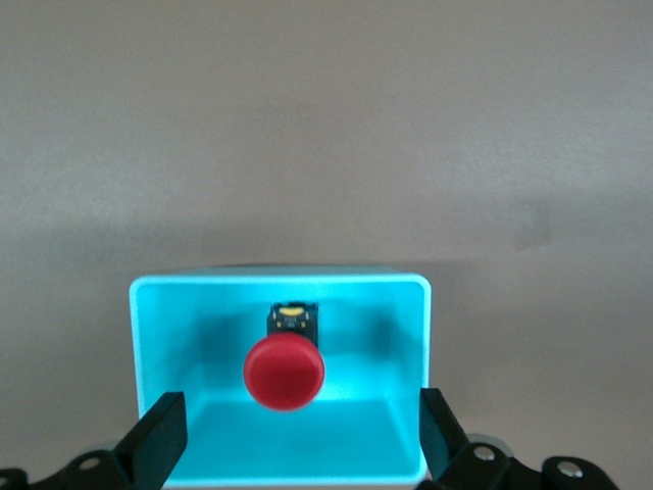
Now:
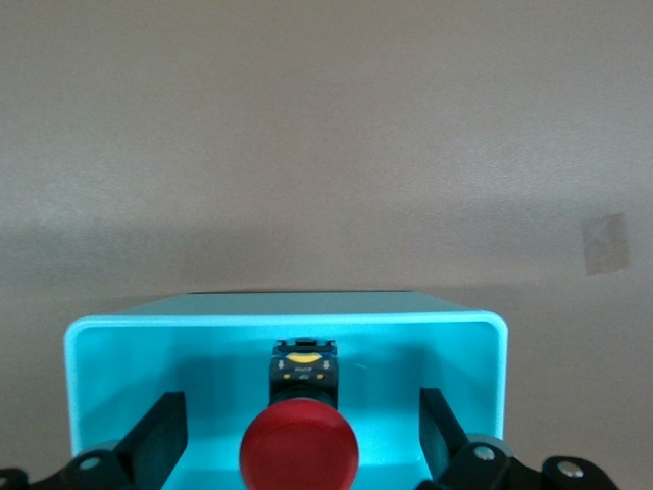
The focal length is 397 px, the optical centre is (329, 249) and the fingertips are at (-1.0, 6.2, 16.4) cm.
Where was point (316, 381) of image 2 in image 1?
[300, 329]
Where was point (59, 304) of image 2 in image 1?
[109, 276]
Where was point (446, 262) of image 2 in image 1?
[403, 242]
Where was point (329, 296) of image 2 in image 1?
[310, 268]
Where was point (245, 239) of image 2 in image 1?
[247, 225]
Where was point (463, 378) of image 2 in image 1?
[407, 328]
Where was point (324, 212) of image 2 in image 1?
[307, 204]
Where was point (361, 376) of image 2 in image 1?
[337, 331]
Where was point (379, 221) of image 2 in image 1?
[349, 210]
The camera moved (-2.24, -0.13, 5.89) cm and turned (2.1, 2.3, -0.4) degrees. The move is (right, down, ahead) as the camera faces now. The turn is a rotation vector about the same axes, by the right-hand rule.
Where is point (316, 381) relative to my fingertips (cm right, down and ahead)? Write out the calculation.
In image 1: (300, 329)
Lens distortion: small
With the camera's turn undone = (300, 329) rotated by (-2.1, -2.3, 0.4) degrees = (283, 344)
Shift in y = 344 − 381 = -37 px
Pixels from centre = 344 − 249 = 95 px
Depth = (focal length × move down − pixels from centre × move ahead) ÷ shift = (397 × (-0.13) − 95 × 5.89) ÷ (-37) = (-51.61 − 559.55) ÷ (-37) = -611.16 ÷ (-37) = 16.5 cm
Right of the camera = (x − centre x) × depth ÷ focal length = (316 − 329) × 16.5 ÷ 397 = -0.5 cm
Down from the camera = (y − centre y) × depth ÷ focal length = (381 − 249) × 16.5 ÷ 397 = 5.5 cm
From the fingertips = (right, down, depth) − fingertips = (-0.5, 5.5, 16.5) − (-1.0, 6.2, 16.4) = (0.5, -0.7, 0.1) cm
Is that point where the fingertips would close? yes
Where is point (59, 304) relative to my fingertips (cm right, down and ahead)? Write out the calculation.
In image 1: (109, 276)
Lens distortion: small
With the camera's turn undone = (109, 276) rotated by (-2.1, -2.3, 0.4) degrees = (87, 290)
Shift in x = 87 − 59 = 28 px
Pixels from centre = 87 − 329 = -242 px
Depth = (focal length × move right − pixels from centre × move ahead) ÷ shift = (397 × (-2.24) − (-242) × 5.89) ÷ 28 = (-889.28 − (-1425.38)) ÷ 28 = 536.1 ÷ 28 = 19.1 cm
Right of the camera ≈ -13.2 cm
Down from the camera ≈ 2.7 cm
From the fingertips = (right, down, depth) − fingertips = (-13.2, 2.7, 19.1) − (-1.0, 6.2, 16.4) = (-12.2, -3.5, 2.7) cm
Is that point where the fingertips would close? no
